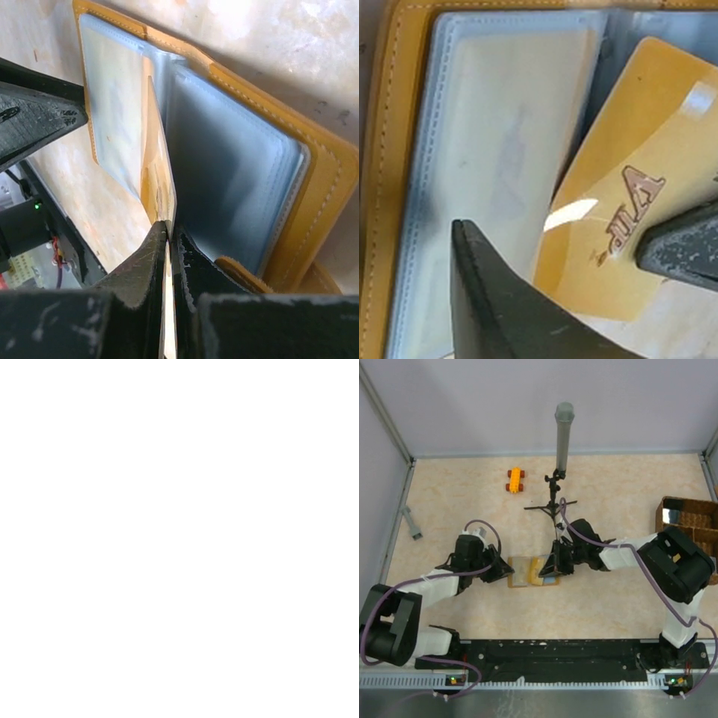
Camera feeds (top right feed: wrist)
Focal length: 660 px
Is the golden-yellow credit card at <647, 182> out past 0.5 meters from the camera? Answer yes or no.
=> No
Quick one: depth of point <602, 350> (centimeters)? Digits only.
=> 8.3
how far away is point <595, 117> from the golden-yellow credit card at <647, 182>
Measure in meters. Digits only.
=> 0.025
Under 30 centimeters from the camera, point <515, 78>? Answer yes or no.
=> Yes
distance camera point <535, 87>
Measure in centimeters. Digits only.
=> 16.4
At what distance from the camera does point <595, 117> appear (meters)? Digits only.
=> 0.191
